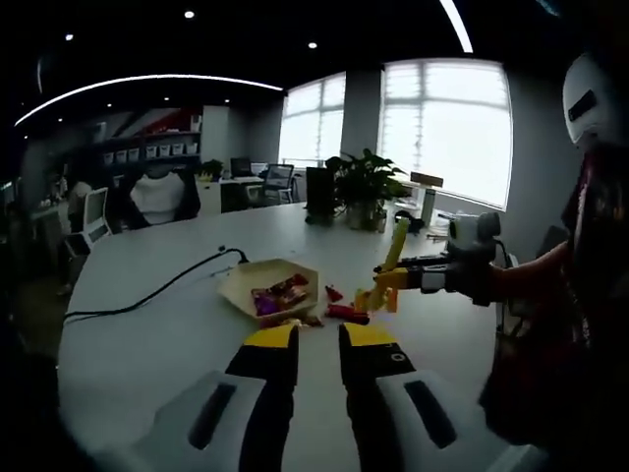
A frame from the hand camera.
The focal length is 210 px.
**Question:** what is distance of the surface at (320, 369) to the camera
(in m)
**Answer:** 0.252 m.

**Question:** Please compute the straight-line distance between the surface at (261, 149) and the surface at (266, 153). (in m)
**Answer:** It comes to 0.233 m.

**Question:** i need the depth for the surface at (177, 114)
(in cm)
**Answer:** Approximately 329.2 cm.

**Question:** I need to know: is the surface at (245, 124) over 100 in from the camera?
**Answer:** Yes

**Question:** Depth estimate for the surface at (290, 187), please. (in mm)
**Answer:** Roughly 2789 mm.

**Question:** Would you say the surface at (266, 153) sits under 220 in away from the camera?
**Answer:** Yes

